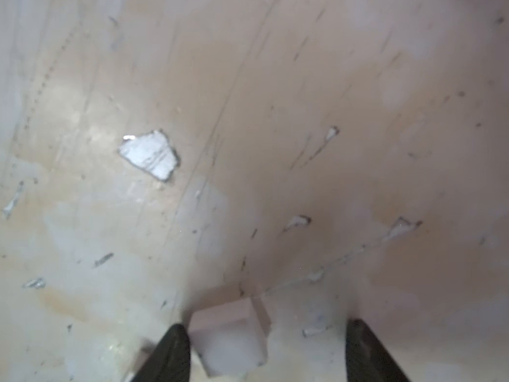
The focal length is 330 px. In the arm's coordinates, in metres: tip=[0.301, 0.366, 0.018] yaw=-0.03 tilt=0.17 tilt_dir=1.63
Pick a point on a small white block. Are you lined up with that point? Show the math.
Small white block: pixel (231, 341)
Where the gripper would land: (268, 341)
Offset right in the image: about -0.010 m
Offset up in the image: about 0.006 m
Image right, in the arm's axes = (cos(yaw), sin(yaw)) = (cos(-0.03), sin(-0.03)) = (1.000, -0.030)
Image up, in the arm's axes = (-sin(yaw), cos(yaw)) = (0.030, 1.000)
Move = offset right * image right + offset up * image up = -0.010 * (1.000, -0.030) + 0.006 * (0.030, 1.000) = (-0.010, 0.006) m
Goal = tip + move = (0.301, 0.366) + (-0.010, 0.006) = (0.291, 0.372) m
Distance to move = sqrt((-0.010)^2 + 0.006^2) = 0.012 m
Lined up (within 0.02 m)? 0.012 < 0.02, so yes
